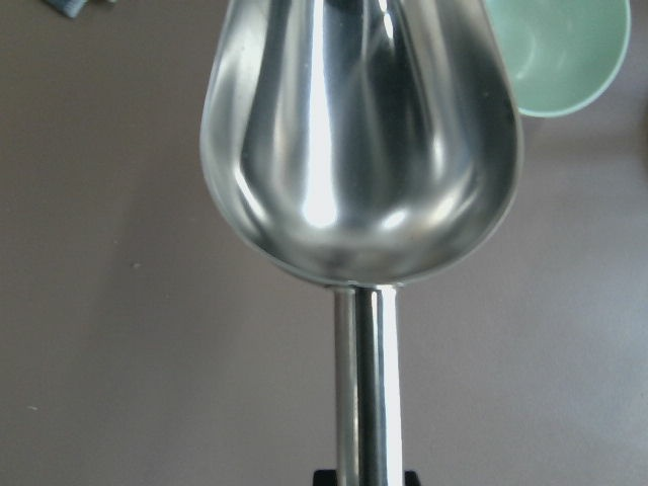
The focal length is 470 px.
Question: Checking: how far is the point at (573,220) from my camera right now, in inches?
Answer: 15.9

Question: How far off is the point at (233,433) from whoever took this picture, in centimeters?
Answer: 37.0

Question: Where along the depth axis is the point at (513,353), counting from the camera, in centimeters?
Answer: 40.6

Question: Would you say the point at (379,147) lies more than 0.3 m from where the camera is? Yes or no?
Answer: no

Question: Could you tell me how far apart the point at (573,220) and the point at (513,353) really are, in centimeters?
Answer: 12.6

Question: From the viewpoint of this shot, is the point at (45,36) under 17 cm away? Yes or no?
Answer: no

